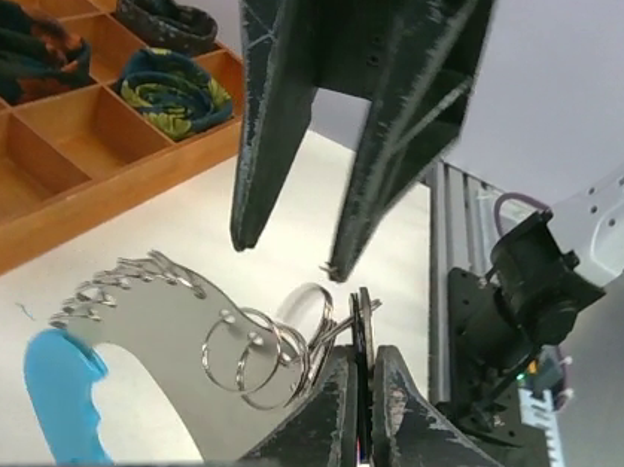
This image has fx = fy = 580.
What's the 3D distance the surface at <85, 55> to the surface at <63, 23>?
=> ~0.088m.
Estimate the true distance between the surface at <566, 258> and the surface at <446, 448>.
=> ~0.390m.
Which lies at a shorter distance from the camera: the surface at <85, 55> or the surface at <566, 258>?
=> The surface at <566, 258>.
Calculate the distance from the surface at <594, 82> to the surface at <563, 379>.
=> ~0.358m.
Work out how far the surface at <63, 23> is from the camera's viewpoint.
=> ~0.558m.
